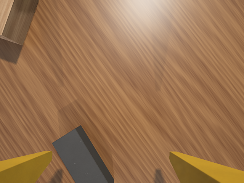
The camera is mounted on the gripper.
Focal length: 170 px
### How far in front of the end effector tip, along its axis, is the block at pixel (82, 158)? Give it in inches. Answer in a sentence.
The fingertips would draw even with the block at pixel (82, 158) after a forward move of 0.9 inches.

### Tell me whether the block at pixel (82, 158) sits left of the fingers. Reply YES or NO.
YES.

